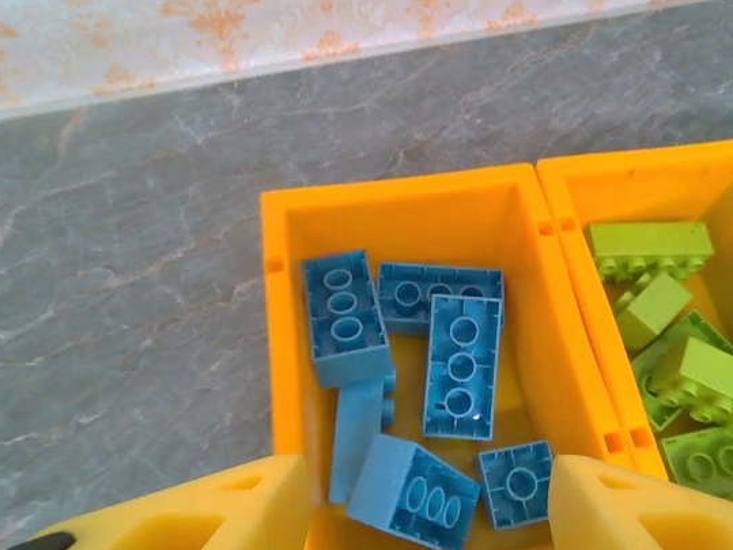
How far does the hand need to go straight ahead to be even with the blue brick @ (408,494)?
roughly 72 mm
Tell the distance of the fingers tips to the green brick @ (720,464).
roughly 214 mm
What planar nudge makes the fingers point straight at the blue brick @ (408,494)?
7 mm to the left; 83 mm down
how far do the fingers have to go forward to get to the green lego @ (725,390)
roughly 117 mm
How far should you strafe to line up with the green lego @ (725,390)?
127 mm to the right
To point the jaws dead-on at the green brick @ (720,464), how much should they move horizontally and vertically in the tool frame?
137 mm to the right; 113 mm down
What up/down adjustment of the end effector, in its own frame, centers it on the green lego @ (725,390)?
69 mm down
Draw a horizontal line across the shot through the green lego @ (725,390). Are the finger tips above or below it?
below
